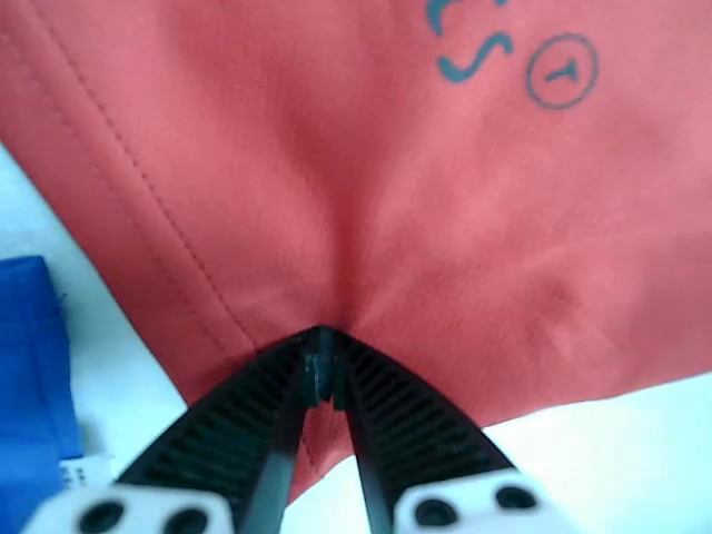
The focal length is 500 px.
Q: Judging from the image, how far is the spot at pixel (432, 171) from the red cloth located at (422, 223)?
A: Approximately 1.1 centimetres.
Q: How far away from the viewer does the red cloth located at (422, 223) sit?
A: Approximately 11.1 centimetres.
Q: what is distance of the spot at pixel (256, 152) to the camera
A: Approximately 10.2 centimetres.
